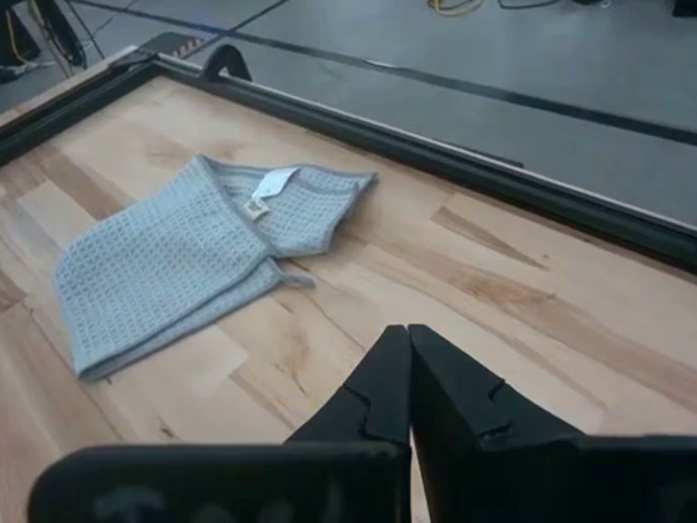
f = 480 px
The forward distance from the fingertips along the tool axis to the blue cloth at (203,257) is 0.287 m.
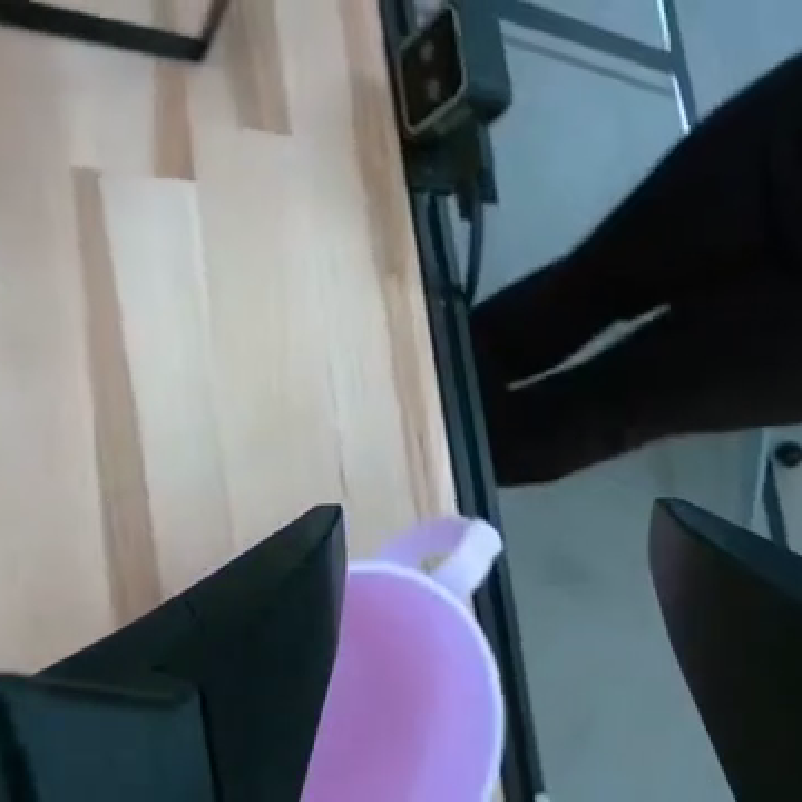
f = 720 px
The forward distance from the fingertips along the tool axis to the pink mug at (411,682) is 0.087 m.
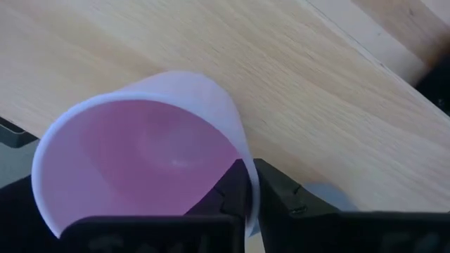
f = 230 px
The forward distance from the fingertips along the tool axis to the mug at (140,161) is 0.032 m.
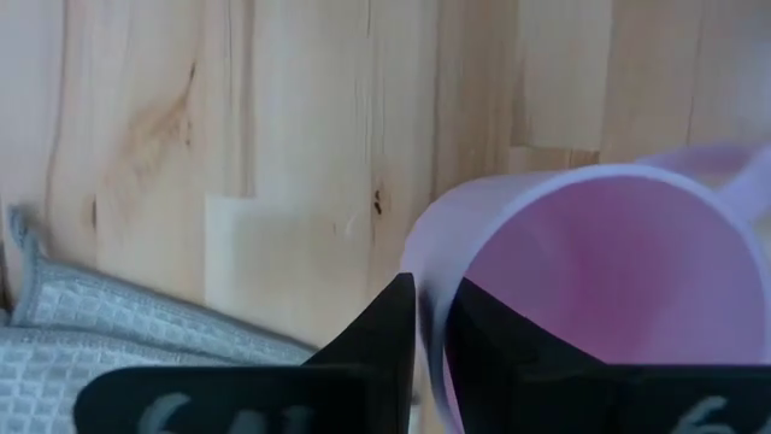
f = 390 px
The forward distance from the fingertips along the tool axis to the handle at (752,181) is 0.085 m.
